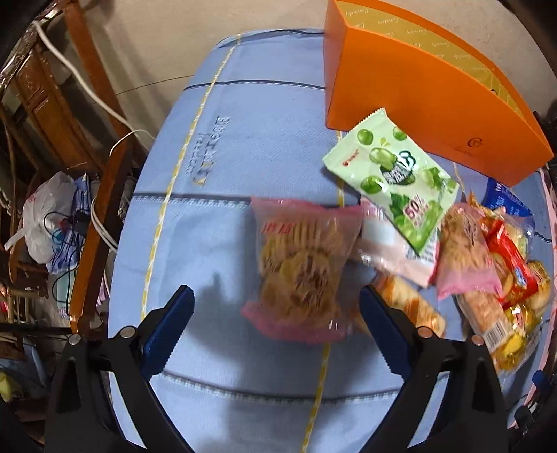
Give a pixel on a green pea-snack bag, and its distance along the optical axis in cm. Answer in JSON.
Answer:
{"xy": [393, 177], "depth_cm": 14.0}

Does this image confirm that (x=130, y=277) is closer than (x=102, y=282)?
Yes

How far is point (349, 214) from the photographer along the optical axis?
0.486 feet

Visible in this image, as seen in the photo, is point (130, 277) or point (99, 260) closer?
point (130, 277)

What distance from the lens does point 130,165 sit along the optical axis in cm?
34.9

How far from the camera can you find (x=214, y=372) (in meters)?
0.14

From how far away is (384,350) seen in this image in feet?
0.24

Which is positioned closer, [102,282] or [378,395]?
[378,395]

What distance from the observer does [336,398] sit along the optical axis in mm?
134

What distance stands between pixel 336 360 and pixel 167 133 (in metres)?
0.29

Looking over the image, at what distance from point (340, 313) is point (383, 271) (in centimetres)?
5.0

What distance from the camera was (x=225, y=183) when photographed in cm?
18.6

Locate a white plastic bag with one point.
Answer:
[45, 219]

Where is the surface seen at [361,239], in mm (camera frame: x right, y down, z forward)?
(63, 7, 149)

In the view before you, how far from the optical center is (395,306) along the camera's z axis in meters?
0.13

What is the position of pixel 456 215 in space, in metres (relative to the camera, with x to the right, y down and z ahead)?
(0.154, -0.012, 0.135)

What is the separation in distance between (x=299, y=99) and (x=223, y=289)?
0.21m

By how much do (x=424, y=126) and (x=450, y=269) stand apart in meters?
0.14

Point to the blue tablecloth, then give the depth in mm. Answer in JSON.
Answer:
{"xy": [216, 223], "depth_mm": 177}

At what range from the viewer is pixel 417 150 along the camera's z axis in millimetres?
148

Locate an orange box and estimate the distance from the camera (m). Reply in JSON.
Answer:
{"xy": [414, 104], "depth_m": 0.137}

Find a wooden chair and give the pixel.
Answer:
(87, 146)
